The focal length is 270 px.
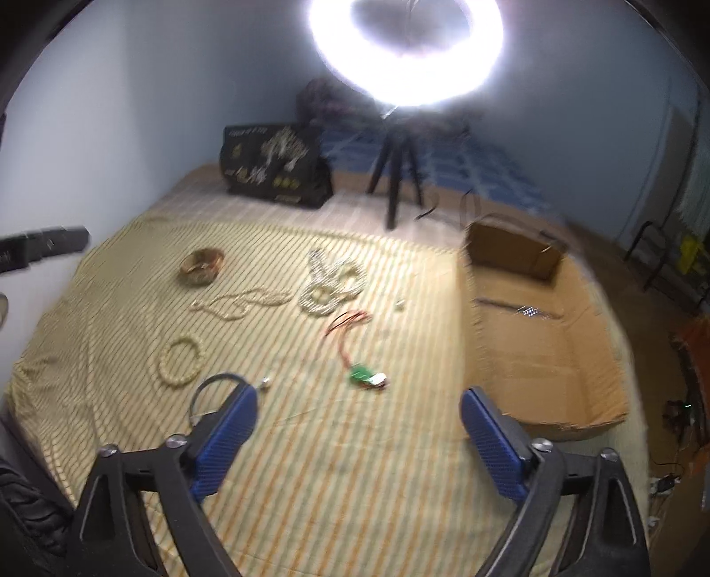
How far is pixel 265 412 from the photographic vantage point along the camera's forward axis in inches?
8.40

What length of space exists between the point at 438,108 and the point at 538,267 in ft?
3.00

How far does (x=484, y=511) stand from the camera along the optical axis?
157mm

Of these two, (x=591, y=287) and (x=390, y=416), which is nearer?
(x=390, y=416)

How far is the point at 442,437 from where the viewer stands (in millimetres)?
204

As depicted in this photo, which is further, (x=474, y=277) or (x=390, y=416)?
(x=474, y=277)

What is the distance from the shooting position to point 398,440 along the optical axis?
203 millimetres

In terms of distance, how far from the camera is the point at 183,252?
35.3 centimetres

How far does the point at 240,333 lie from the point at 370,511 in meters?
0.21

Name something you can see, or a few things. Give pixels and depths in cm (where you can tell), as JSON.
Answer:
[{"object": "green pendant", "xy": [366, 376], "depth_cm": 23.8}, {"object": "thin pearl chain", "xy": [242, 304]}, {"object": "dark hoop", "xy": [213, 386]}, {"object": "open cardboard box", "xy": [546, 346], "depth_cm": 26.4}]

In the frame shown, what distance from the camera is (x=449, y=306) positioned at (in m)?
0.30

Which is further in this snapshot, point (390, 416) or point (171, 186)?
point (171, 186)

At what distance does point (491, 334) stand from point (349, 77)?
39.4 centimetres

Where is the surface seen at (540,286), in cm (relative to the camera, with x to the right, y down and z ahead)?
(26.7, -3.3, 33.2)

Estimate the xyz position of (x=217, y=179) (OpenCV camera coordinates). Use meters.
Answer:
(-0.343, -0.317, 0.551)

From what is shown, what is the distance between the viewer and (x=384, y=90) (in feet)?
0.99

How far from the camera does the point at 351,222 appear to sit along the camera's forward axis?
16.51 inches

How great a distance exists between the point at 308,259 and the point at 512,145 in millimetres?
1635
